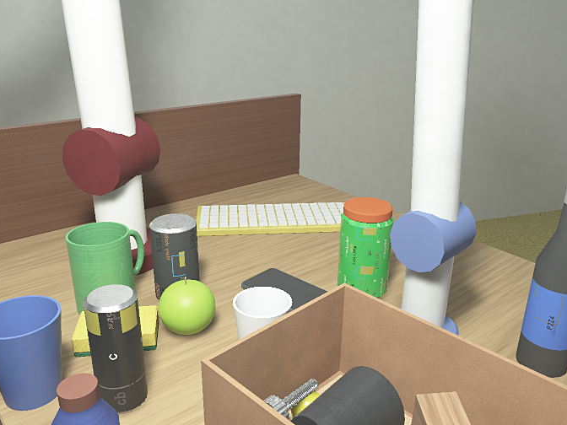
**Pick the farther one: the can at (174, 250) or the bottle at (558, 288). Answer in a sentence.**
The can is deeper.

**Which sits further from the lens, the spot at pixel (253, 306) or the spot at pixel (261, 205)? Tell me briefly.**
Looks like the spot at pixel (261, 205).

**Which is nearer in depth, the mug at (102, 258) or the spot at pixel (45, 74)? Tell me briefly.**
Closer: the mug at (102, 258)

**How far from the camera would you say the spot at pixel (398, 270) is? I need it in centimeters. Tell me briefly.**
About 87.6 centimeters.

